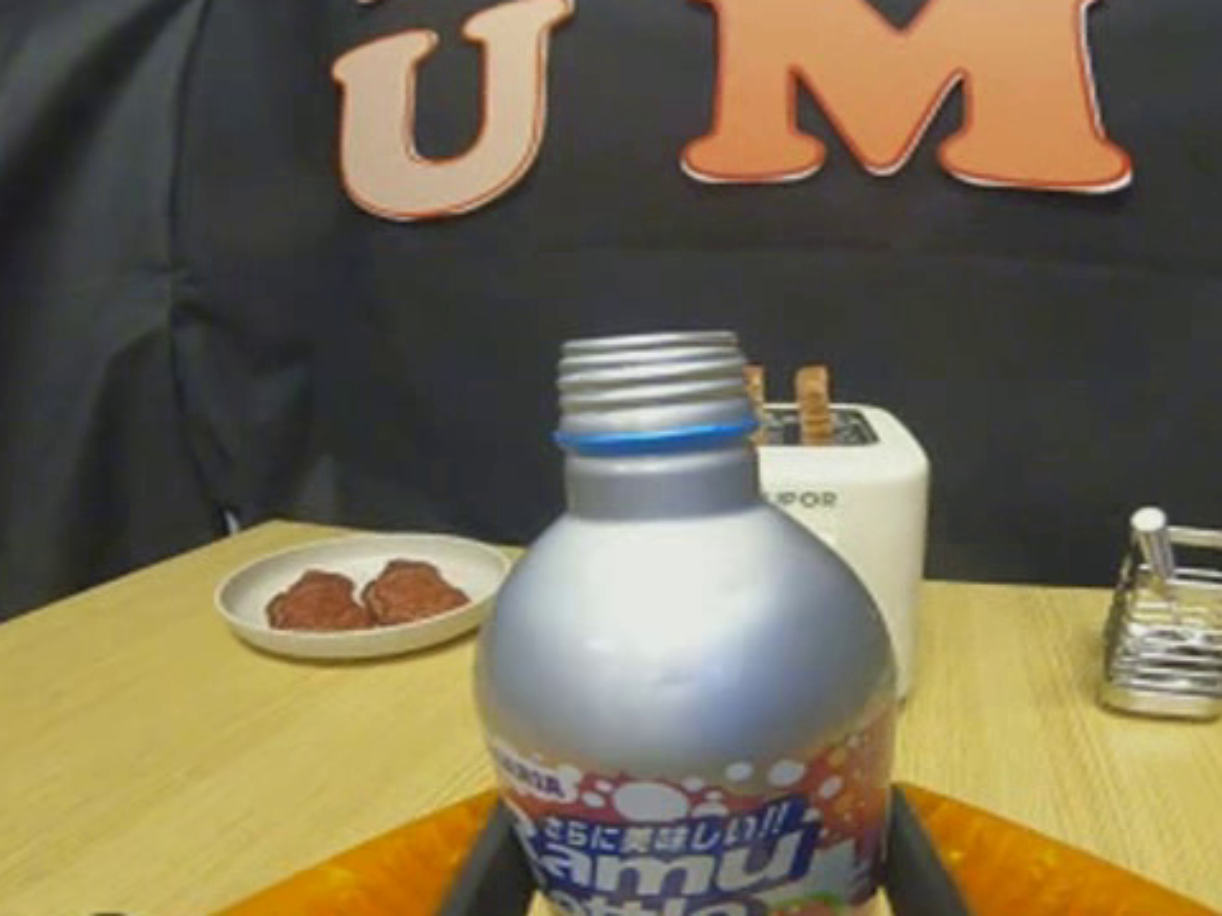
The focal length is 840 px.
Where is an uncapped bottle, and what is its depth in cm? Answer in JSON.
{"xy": [690, 710], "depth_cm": 10.3}
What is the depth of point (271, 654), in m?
0.505
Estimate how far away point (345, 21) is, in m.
0.678
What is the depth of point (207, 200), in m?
0.745
